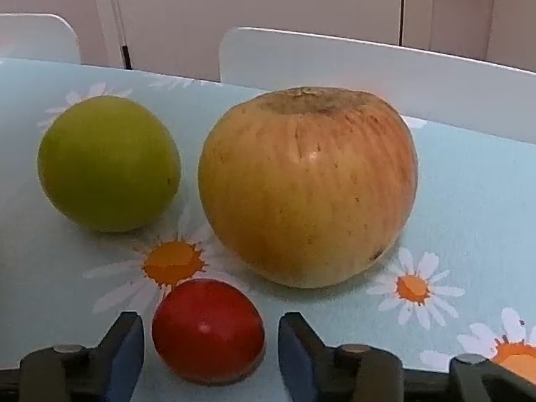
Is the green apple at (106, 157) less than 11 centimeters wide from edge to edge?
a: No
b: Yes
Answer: b
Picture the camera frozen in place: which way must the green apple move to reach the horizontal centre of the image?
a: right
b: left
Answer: a
